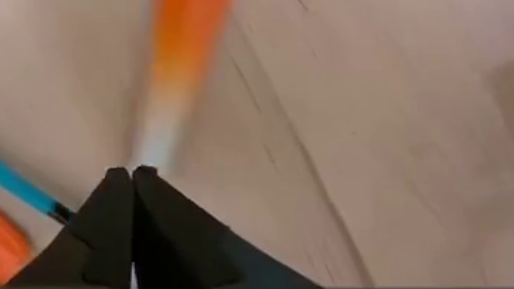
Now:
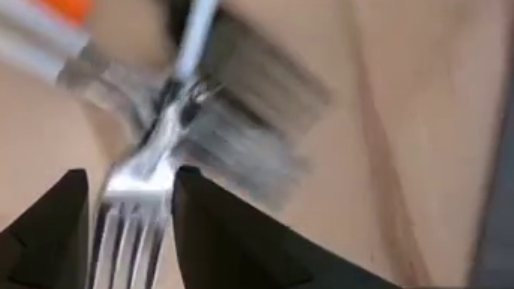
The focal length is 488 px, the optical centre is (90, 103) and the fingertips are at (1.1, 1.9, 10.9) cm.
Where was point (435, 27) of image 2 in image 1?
[456, 239]
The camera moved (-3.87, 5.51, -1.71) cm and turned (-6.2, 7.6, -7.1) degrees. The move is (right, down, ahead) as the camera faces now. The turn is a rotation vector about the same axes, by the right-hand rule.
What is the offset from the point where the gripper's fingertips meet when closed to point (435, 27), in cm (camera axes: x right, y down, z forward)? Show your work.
Match in image 1: (456, 239)
Lens distortion: small
Corrected for the turn = (456, 239) rotated by (6.2, -7.6, 7.1) degrees = (342, 211)
Disparity in y = 211 - 27 = 184 px
Pixels from centre = 211 - 103 = 108 px
Depth = (focal length * move down - pixels from centre * move ahead) / disparity = (488 * 5.51 - 108 * (-1.71)) / 184 = (2688.88 - (-184.68)) / 184 = 2873.56 / 184 = 15.6 cm
Right of the camera ≈ 11.2 cm
Down from the camera ≈ -2.5 cm
From the fingertips = (right, down, depth) - fingertips = (11.2, -2.5, 15.6) - (1.1, 1.9, 10.9) = (10.1, -4.4, 4.7) cm
Would closing now pinch that exact spot? no
